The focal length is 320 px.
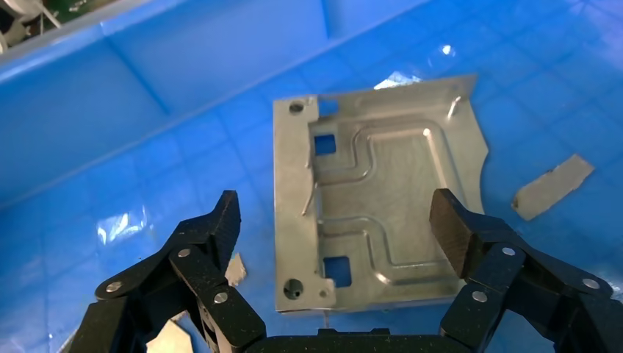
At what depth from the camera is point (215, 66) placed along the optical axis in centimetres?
25.3

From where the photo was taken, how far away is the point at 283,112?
183mm

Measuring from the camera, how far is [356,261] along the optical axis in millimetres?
179

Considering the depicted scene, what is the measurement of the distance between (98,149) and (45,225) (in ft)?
0.229

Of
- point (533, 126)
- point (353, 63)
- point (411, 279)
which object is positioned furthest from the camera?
point (353, 63)

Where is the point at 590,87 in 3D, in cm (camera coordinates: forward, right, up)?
(22.6, 19.9, 6.7)

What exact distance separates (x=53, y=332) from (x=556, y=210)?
0.322 m

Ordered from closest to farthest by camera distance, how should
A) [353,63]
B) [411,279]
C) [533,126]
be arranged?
[411,279]
[533,126]
[353,63]

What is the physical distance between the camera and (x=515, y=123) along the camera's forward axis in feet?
0.725

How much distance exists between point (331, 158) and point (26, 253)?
0.239 meters

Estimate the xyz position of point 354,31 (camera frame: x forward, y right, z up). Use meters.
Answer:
(0.286, 0.038, 0.134)

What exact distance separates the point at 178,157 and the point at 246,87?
0.083 m

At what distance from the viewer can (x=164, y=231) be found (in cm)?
22.6

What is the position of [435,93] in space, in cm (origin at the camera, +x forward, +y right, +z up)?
(21.4, 8.3, 5.9)

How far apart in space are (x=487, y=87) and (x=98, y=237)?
311mm

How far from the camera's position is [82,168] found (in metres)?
0.267

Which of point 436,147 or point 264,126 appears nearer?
point 436,147

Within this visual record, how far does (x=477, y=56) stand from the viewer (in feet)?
0.845

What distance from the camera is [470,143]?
8.14 inches

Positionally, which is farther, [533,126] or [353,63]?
[353,63]

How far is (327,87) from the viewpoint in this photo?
10.48 inches

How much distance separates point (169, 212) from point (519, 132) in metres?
0.253

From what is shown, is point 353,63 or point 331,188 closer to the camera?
point 331,188
